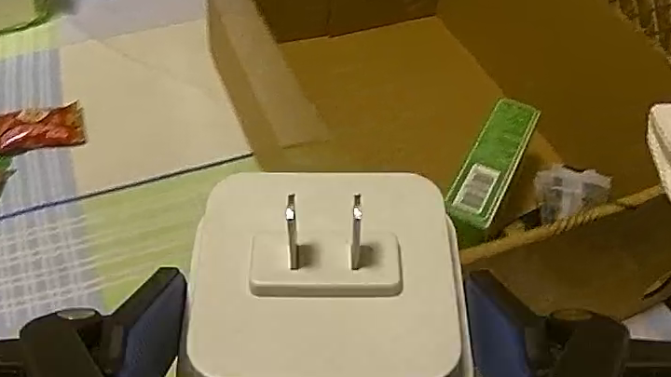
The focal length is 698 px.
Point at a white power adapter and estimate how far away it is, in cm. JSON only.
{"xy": [326, 304], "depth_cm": 13.3}
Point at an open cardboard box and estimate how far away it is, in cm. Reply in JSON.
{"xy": [568, 44], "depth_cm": 45.8}
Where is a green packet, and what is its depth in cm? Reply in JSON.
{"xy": [496, 157], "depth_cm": 40.9}
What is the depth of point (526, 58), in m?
0.514
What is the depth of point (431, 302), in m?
0.133
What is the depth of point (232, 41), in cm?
46.3
